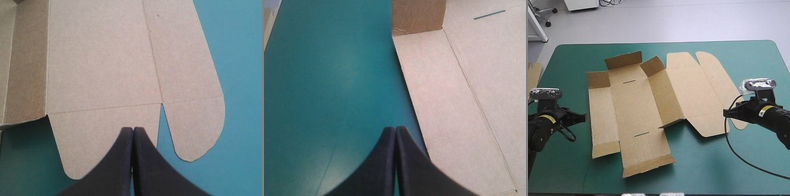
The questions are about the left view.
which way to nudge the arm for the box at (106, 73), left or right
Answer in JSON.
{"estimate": "left"}
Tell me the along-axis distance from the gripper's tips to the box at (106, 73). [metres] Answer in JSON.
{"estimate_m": 0.233}
